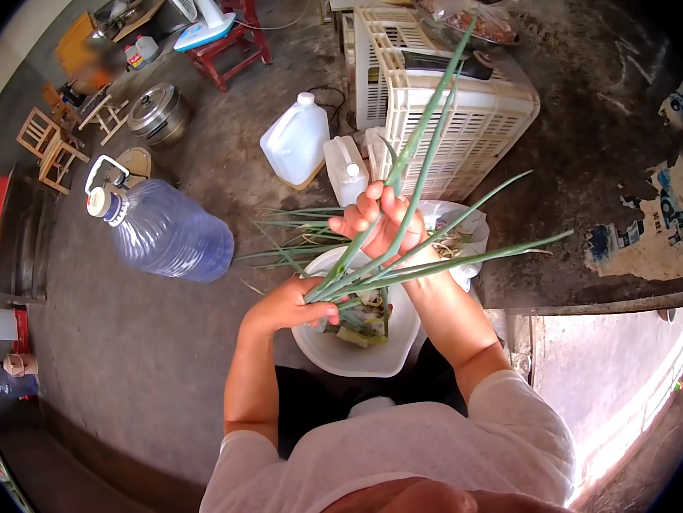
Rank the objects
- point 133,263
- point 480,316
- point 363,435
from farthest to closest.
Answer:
1. point 133,263
2. point 480,316
3. point 363,435

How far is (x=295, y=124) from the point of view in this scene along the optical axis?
614mm

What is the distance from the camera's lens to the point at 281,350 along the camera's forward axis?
29.91 inches

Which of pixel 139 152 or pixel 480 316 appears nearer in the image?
pixel 480 316

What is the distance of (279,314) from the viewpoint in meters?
0.33

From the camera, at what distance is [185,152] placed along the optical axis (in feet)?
3.03

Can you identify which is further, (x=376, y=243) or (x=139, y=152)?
(x=139, y=152)

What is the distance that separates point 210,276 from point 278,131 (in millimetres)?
492

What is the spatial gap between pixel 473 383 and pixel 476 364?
0.090 feet

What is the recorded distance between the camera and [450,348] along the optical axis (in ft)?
1.11

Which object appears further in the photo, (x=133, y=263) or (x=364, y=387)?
(x=364, y=387)

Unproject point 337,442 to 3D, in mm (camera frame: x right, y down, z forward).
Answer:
(-2, 235, 271)

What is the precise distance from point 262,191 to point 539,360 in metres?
1.20

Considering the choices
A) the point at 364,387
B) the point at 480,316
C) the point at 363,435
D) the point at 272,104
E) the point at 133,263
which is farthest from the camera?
the point at 272,104

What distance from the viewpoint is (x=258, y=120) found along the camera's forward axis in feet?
2.95

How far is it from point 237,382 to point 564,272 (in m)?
0.62

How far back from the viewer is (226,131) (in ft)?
3.01

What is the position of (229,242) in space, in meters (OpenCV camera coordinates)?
(-0.352, -0.044, 0.771)

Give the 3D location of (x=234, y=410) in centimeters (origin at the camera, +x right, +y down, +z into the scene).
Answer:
(-16.0, 23.3, 32.1)

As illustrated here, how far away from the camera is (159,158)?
3.035 ft

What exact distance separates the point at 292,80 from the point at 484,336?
113.4 centimetres

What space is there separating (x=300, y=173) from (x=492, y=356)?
25.93 inches

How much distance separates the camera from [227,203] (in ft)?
2.83
